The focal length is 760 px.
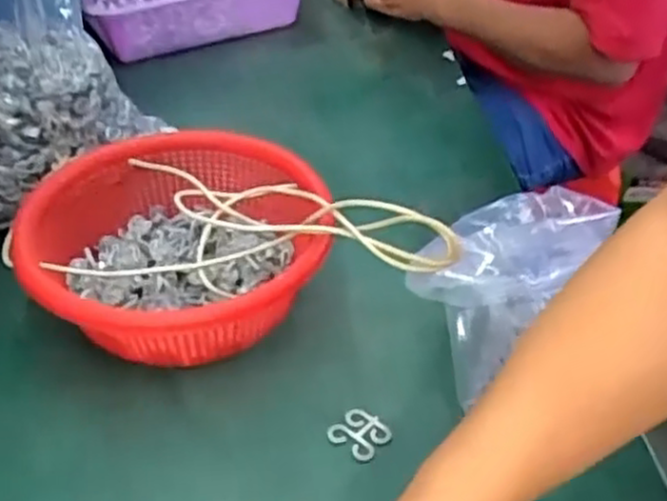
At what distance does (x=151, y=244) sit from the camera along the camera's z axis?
0.60 meters

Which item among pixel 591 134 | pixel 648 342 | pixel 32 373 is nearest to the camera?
pixel 648 342

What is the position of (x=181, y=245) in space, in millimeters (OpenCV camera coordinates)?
(-123, -4, 617)

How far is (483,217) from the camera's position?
568 mm

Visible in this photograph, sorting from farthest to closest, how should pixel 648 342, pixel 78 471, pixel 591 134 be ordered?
pixel 591 134 > pixel 78 471 > pixel 648 342

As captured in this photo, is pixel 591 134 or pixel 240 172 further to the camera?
pixel 591 134

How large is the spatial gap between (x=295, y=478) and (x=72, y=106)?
1.195 ft

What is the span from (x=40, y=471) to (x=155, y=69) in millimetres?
506

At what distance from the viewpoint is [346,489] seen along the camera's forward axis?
1.612 ft

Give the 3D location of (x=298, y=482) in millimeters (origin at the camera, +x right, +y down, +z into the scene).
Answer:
(-23, 152, 496)

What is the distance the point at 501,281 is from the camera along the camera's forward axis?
0.48m

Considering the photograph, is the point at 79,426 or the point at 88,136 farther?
the point at 88,136

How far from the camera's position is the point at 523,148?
101.2 centimetres

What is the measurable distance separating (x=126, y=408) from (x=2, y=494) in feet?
0.30

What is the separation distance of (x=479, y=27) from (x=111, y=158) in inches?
20.93

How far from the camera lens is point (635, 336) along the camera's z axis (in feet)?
1.09

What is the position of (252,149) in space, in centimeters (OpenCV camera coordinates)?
(-6.9, -8.6, 64.7)

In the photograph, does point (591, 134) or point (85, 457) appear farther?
point (591, 134)

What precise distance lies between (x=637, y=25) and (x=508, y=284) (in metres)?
0.54

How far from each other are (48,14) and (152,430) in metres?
0.41

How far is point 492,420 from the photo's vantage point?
1.149 ft

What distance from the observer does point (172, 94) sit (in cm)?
83.2

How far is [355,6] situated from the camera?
0.97 meters
